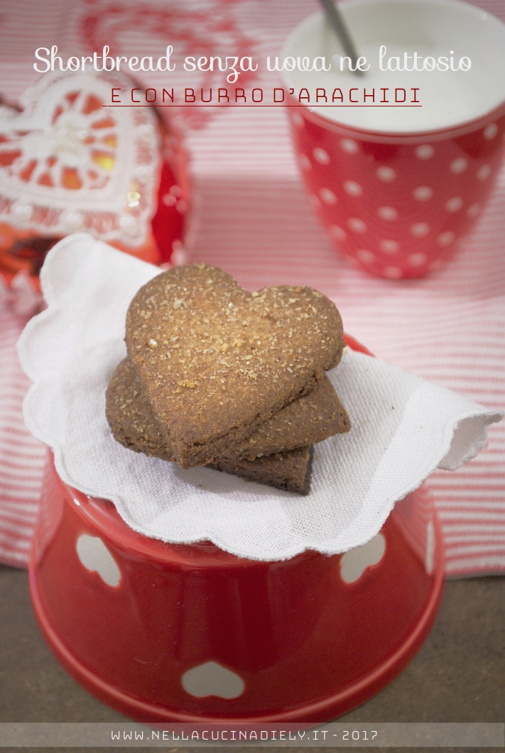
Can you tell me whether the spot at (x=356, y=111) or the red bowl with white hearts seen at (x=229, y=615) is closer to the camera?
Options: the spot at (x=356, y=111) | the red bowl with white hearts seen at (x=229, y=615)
the red bowl with white hearts seen at (x=229, y=615)
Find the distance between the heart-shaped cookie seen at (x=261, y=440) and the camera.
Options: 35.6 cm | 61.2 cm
35.6 cm
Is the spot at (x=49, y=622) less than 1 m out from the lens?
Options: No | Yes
Yes
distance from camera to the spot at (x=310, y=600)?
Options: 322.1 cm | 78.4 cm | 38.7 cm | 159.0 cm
38.7 cm
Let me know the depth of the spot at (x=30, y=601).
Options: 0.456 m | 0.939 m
0.456 m
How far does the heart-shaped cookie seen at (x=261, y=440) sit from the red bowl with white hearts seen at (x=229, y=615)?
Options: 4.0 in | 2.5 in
2.5 in
